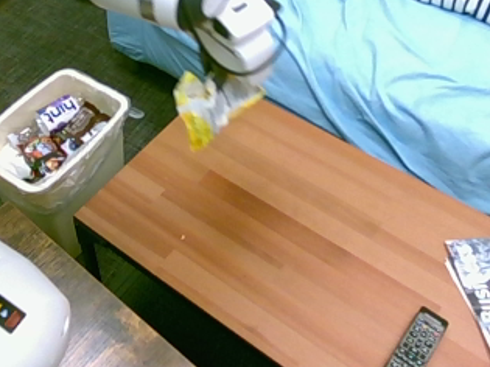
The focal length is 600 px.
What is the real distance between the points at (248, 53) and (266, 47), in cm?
3.0
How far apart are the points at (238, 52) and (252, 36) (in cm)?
2.7
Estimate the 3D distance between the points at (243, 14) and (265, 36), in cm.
4.3
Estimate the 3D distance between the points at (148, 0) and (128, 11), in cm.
4.1
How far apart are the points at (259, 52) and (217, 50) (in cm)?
7.6
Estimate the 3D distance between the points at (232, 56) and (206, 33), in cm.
5.7
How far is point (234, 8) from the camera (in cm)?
74.4
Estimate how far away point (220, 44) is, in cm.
80.4
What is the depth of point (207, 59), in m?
0.884
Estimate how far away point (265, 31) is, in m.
0.762
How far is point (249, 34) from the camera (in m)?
0.743
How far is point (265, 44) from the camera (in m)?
0.764
